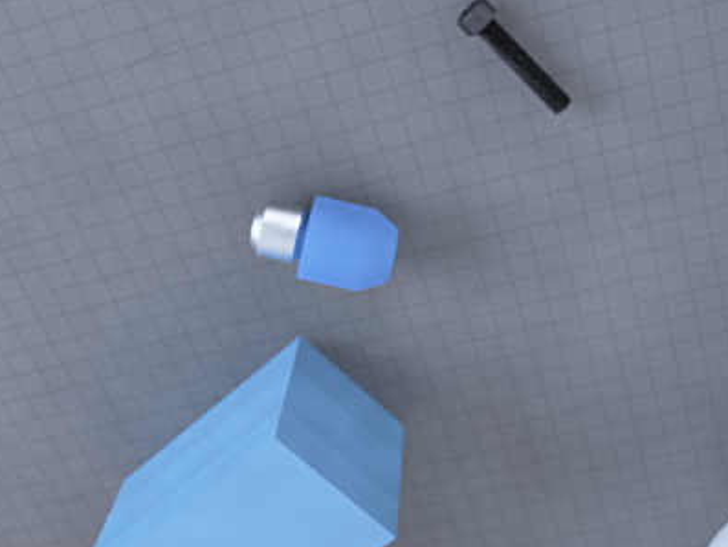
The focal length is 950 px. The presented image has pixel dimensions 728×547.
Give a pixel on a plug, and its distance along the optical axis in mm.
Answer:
[327, 241], 244 mm

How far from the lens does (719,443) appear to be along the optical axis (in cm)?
29.1

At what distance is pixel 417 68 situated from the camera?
9.50 inches

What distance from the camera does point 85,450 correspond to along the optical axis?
0.311 m

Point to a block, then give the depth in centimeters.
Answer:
(248, 513), 25.6 centimeters

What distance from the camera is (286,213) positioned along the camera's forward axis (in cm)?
24.8

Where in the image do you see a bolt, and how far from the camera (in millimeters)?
(512, 54), 230 millimeters

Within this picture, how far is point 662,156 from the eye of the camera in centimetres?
24.7

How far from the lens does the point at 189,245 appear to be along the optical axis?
272mm

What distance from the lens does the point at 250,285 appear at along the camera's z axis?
0.277 metres

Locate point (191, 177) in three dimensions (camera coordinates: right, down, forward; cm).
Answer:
(-4.7, -2.6, 26.1)

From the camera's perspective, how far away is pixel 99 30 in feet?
0.799

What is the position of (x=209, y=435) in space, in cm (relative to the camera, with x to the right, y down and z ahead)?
(-4.4, 4.7, 28.2)
